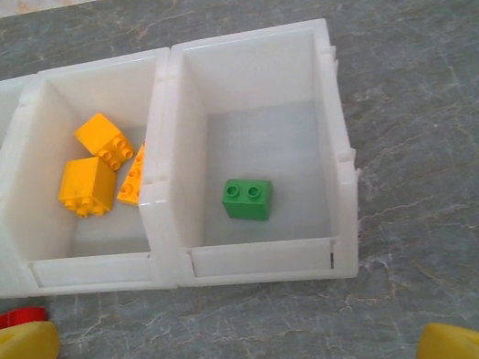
> Coming at the studs-up green brick at (245, 196) from the side opposite the orange-yellow lego at (87, 187): is that the left or right in the camera image?
right
> Which is nearer the right edge of the frame, the orange-yellow brick at (99, 136) or the studs-up green brick at (245, 196)?
the studs-up green brick
> With sorted(objs, key=lambda o: -o.x), would the orange-yellow lego at (87, 187) appear before or after a detection at the image's centre column?
after
